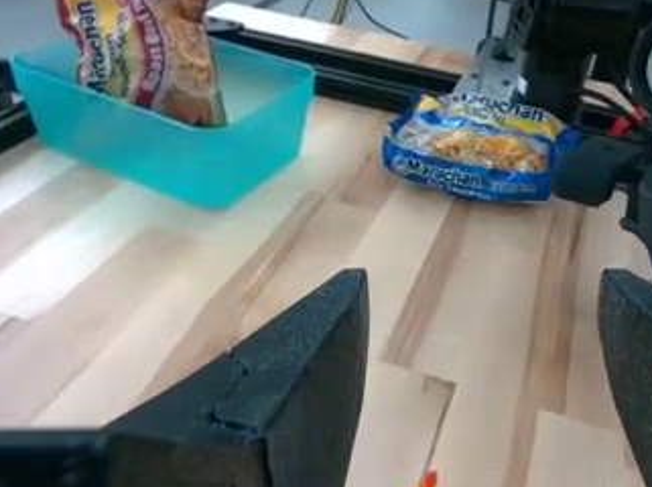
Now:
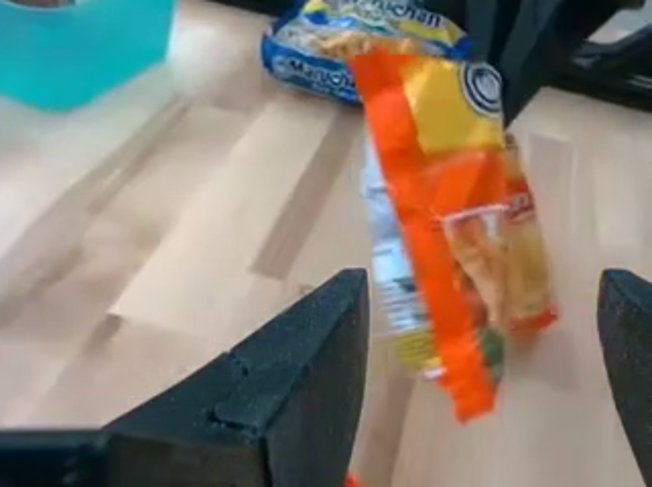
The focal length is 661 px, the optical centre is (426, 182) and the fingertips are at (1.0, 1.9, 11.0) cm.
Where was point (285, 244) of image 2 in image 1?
[409, 336]
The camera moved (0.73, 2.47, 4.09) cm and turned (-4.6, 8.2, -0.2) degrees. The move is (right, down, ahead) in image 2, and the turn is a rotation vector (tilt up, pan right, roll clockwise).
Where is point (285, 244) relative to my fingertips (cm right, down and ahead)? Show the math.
In image 1: (409, 336)
Lens distortion: small
With the camera's turn undone = (409, 336) rotated by (4.6, -8.2, 0.2) degrees = (314, 282)
Shift in y = 282 - 244 = 38 px
Pixels from centre = 282 - 182 = 100 px
Depth = (focal length · move down - pixels from centre · move ahead) / shift = (661 · 2.47 - 100 · 4.09) / 38 = (1632.67 - 409) / 38 = 1223.67 / 38 = 32.2 cm
Right of the camera = (x - centre x) · depth / focal length = (285 - 426) · 32.2 / 661 = -6.9 cm
Down from the camera = (y - centre y) · depth / focal length = (244 - 182) · 32.2 / 661 = 3.0 cm
From the fingertips = (right, down, depth) - fingertips = (-6.9, 3.0, 32.2) - (1.0, 1.9, 11.0) = (-7.9, 1.1, 21.2) cm
If I closed now, would that point be between the fingertips? no
